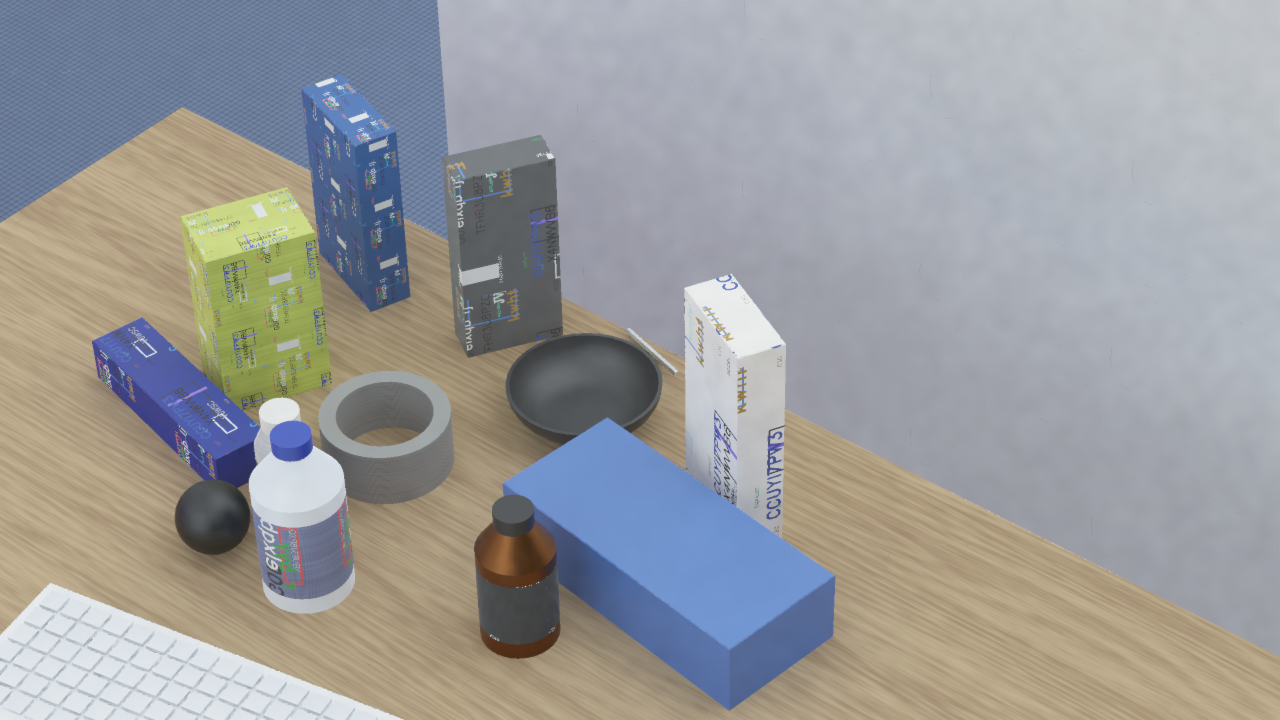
How far does point (238, 404) lie from the point of view of this shot? (Unit: feet) Just the number.
7.6
Could you estimate how far the box located at (178, 402) is from the camera? (Unit: feet) Just the number.
7.4
Estimate the distance from the camera to point (175, 634). (Unit: feet) Just the number.
6.9
Give the depth of point (544, 106) relative to the camera. (Unit: feet) Just the number.
9.4
